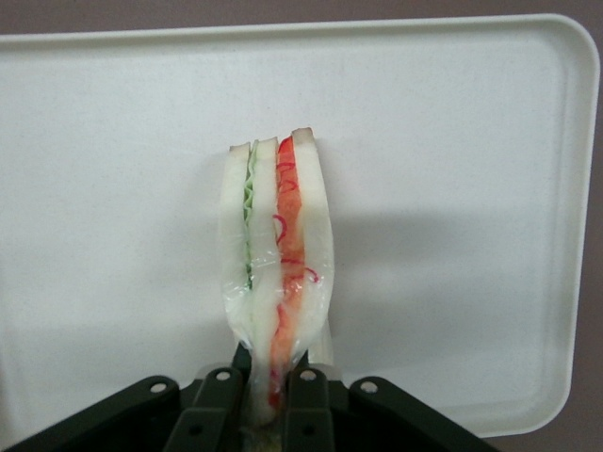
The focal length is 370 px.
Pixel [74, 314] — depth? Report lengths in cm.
22.5
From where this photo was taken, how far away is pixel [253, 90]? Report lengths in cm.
20.7
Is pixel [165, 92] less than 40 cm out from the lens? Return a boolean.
True
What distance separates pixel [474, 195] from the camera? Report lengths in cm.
22.6
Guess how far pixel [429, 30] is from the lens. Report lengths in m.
0.206
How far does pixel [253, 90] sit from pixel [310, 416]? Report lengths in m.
0.174
